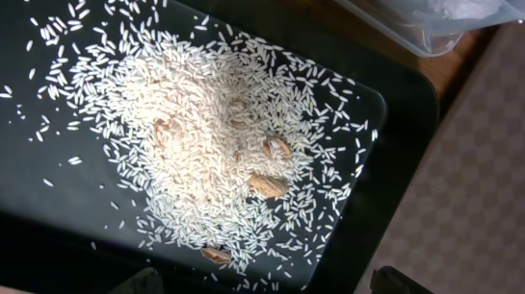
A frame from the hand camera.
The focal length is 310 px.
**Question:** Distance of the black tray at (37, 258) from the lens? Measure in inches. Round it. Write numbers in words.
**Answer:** Seven inches

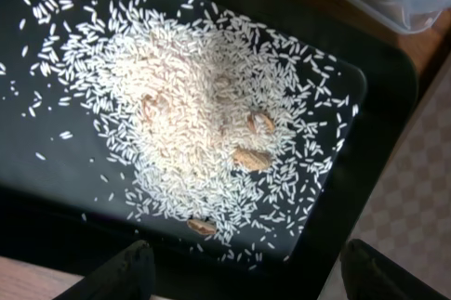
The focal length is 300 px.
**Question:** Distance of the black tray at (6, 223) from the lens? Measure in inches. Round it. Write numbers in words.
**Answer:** Seven inches

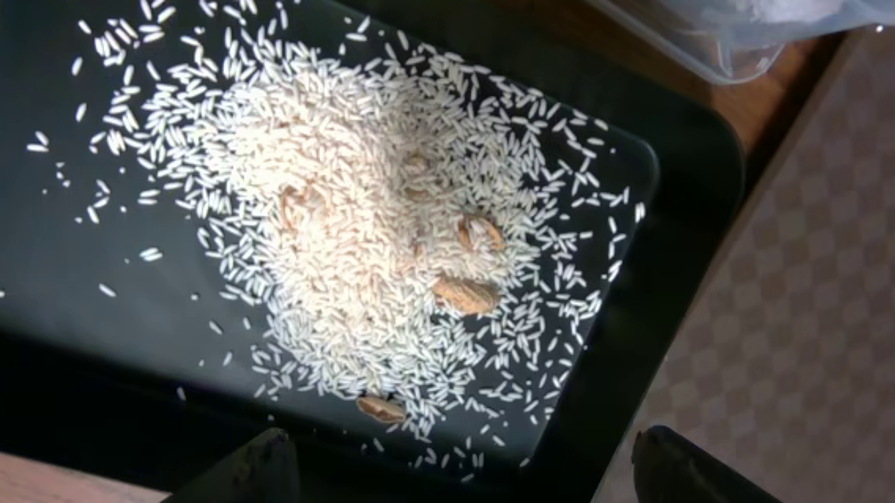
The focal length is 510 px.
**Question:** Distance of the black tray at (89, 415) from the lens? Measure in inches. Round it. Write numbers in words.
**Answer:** Seven inches

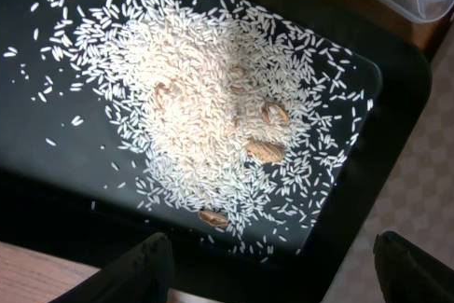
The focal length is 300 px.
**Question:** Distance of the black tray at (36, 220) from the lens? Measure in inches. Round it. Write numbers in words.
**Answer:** Seven inches

